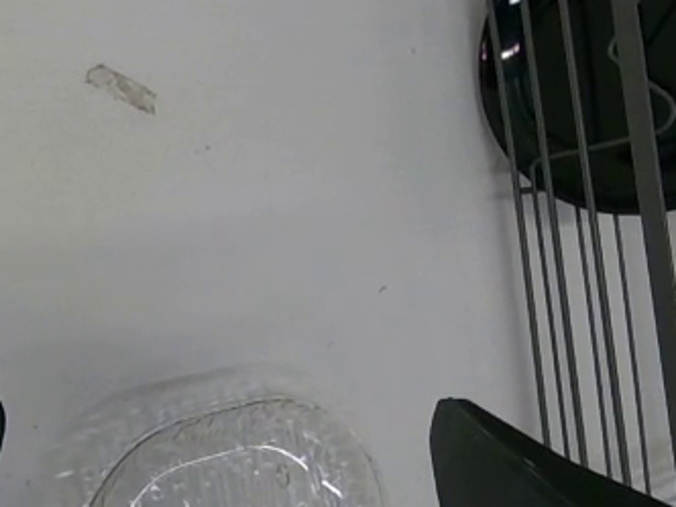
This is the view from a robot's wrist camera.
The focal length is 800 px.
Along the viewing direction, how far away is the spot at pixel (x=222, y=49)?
It's about 34.6 centimeters away.

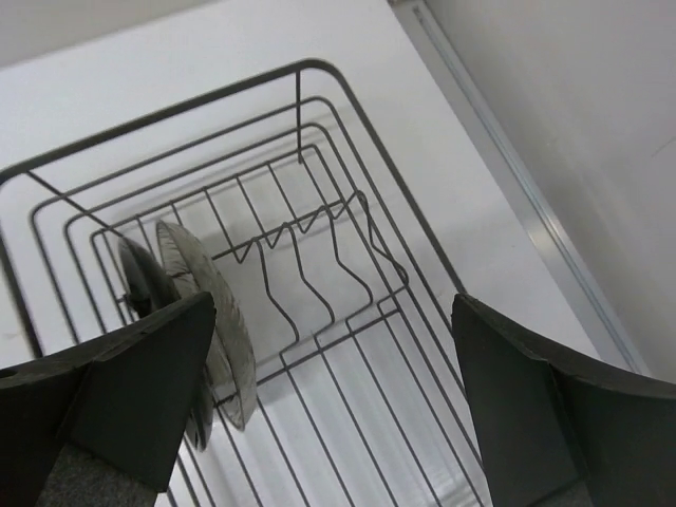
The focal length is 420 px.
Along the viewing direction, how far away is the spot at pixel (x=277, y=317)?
It's about 36.4 centimeters away.

